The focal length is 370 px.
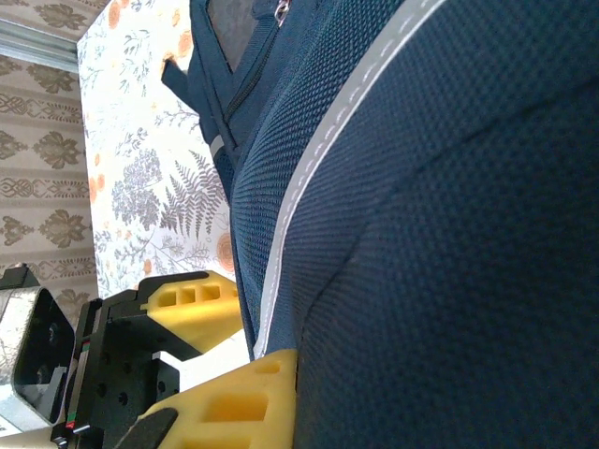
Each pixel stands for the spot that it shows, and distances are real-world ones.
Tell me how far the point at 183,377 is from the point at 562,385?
1.516 ft

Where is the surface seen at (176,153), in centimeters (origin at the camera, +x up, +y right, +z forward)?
(8.2, -14.6, 42.3)

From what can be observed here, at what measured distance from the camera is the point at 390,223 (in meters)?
0.06

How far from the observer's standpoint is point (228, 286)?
0.21m

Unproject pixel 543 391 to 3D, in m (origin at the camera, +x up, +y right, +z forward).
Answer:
(-0.019, 0.027, 0.040)

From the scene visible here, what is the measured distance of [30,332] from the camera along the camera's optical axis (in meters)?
0.13

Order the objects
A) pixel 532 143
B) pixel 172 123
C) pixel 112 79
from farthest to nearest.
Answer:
pixel 112 79 > pixel 172 123 > pixel 532 143

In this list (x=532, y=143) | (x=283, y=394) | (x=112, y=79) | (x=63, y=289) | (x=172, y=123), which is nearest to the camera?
(x=532, y=143)

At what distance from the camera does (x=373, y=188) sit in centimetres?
6.5

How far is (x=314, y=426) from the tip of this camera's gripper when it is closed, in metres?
0.03

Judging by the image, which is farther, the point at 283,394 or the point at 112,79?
the point at 112,79

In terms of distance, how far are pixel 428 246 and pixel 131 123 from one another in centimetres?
52.7

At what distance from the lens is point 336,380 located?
5.9 cm

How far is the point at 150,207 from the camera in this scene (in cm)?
46.9

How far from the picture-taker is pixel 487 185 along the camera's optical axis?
47mm

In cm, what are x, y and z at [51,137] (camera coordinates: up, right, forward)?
(15.6, -44.8, 64.4)

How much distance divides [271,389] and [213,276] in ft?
0.49

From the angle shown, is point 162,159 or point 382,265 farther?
point 162,159

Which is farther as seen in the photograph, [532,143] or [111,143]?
[111,143]

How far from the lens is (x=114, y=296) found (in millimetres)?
203

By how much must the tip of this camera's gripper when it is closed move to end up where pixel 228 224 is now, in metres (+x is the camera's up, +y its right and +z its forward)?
(0.035, -0.075, 0.272)

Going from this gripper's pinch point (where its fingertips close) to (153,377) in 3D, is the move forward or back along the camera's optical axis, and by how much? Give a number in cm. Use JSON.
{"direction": "forward", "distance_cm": 11.7}

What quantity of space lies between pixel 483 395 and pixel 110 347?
0.19 m

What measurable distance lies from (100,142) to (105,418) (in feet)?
1.67

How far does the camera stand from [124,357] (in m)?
0.19

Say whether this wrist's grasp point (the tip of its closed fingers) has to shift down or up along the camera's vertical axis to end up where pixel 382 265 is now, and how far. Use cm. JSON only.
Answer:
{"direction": "up", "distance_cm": 2.9}

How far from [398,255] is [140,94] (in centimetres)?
50.8
